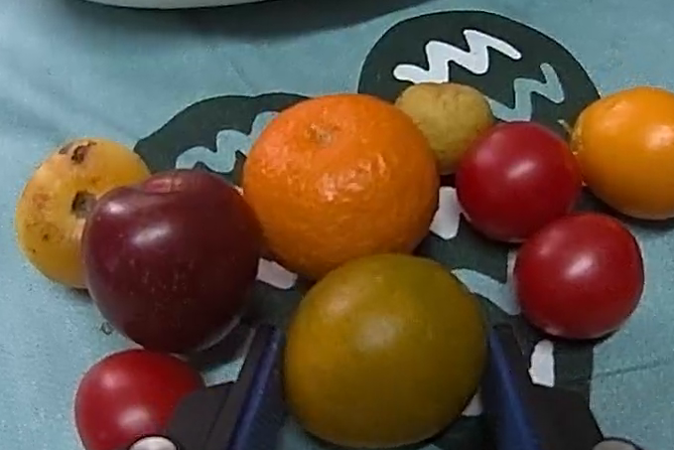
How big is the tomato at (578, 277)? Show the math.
Actual span ≈ 2.8 cm
Endpoints: (578, 214), (578, 339)
Apparent span = 339 − 214 = 125 px
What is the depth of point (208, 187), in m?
0.123
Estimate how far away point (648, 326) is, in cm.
13.7
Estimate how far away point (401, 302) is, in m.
0.108
